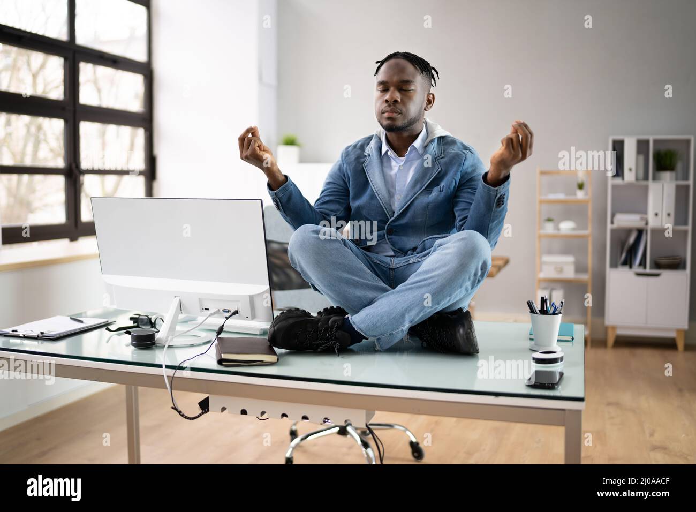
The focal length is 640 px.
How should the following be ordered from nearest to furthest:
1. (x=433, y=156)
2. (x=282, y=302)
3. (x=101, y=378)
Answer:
(x=101, y=378)
(x=433, y=156)
(x=282, y=302)

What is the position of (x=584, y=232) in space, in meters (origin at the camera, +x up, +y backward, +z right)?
(0.17, -4.52, 1.68)

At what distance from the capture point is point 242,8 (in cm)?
465

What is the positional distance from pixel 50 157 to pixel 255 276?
2.62m

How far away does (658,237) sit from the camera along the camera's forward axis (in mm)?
4523

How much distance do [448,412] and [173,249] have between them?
887 mm

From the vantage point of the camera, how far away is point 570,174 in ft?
14.7

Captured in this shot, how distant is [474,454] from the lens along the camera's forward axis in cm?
249

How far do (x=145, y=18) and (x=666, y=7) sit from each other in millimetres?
3678

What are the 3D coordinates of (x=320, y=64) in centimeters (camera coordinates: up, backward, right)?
(154, -512, -22)

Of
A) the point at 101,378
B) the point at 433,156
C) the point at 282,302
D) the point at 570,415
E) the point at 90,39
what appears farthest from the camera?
the point at 90,39

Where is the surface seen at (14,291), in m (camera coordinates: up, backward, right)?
(-0.15, -2.78, -1.45)

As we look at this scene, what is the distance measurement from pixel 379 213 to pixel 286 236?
1000 mm

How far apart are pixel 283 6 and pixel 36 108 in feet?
7.57

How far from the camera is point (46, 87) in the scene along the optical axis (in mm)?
3689

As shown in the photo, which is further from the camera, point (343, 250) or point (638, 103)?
point (638, 103)

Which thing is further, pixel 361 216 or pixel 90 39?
pixel 90 39

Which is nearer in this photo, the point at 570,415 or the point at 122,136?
the point at 570,415

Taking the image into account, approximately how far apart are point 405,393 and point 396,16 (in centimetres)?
418

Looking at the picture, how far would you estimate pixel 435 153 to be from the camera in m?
1.98

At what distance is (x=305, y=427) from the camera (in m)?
2.81

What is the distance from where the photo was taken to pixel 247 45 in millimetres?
4652

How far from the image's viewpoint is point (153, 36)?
468 cm
